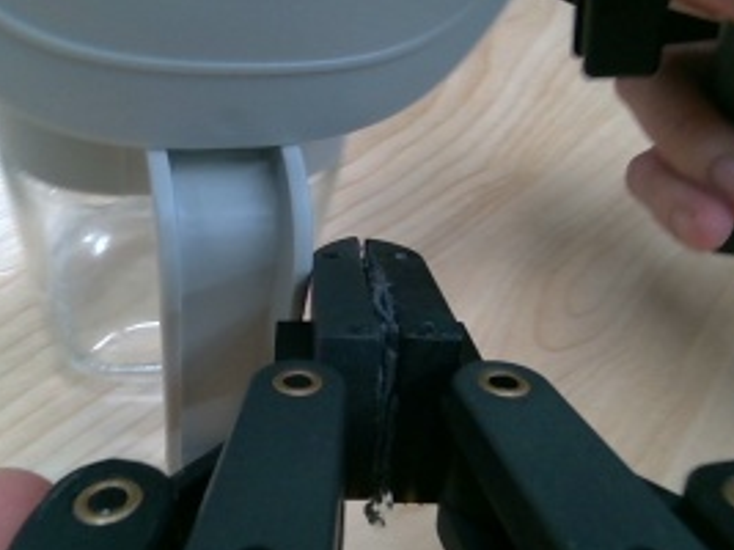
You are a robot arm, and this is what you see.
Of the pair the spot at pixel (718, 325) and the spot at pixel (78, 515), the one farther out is the spot at pixel (718, 325).
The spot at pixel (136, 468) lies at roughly 61 mm from the camera.
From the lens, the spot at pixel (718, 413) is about 201 mm away.
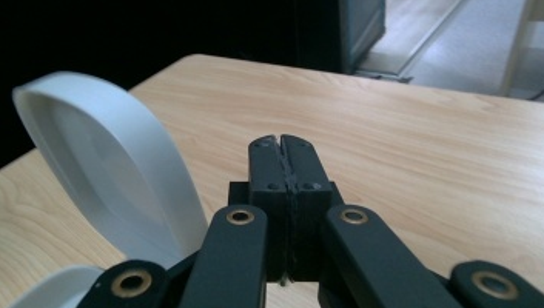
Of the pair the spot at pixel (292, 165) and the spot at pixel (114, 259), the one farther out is the spot at pixel (114, 259).
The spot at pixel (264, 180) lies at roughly 85 mm from the camera.
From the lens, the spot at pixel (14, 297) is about 249 mm away.
